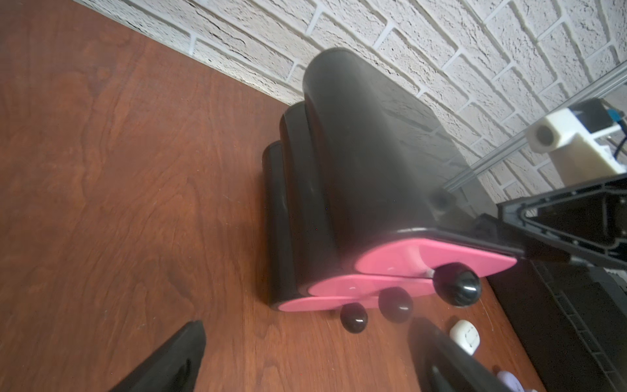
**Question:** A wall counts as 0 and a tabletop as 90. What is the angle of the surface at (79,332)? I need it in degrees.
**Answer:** 90

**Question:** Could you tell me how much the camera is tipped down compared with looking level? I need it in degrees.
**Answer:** 41

